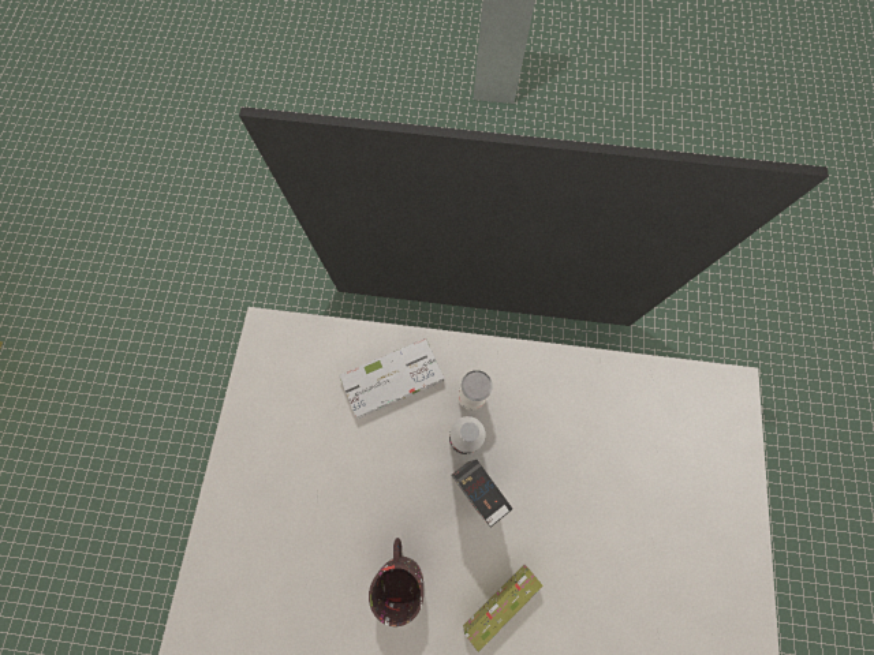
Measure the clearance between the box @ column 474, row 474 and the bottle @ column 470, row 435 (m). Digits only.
0.013
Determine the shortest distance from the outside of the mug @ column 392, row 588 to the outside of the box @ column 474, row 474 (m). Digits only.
0.132
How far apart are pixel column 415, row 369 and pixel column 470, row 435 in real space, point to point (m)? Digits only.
0.213
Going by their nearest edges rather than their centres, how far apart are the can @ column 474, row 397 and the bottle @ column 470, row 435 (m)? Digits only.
0.025
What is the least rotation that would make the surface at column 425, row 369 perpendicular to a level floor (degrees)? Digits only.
90
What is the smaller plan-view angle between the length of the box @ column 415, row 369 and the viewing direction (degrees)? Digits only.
66
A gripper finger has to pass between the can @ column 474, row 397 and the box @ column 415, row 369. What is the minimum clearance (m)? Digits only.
0.035
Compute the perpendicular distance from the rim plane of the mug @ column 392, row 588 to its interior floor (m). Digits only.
0.097
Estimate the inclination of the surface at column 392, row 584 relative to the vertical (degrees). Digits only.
90
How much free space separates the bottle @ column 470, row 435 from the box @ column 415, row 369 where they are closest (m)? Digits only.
0.087
